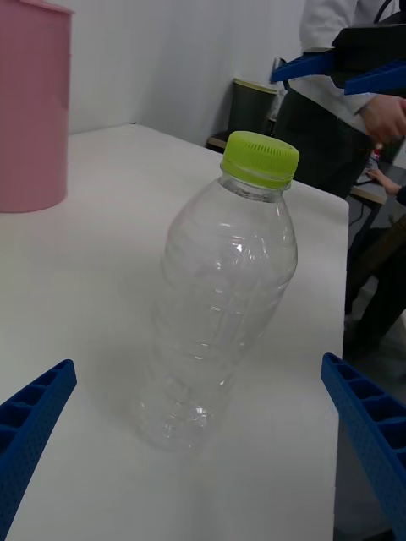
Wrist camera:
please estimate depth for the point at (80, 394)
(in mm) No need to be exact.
244 millimeters
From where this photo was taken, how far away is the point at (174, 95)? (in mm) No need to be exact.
1042 millimeters
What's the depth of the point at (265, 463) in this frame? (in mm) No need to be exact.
235 millimeters
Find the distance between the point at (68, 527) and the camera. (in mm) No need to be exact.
181 millimeters
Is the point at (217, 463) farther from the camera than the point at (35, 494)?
yep
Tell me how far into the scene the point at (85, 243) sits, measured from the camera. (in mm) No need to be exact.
400 millimeters
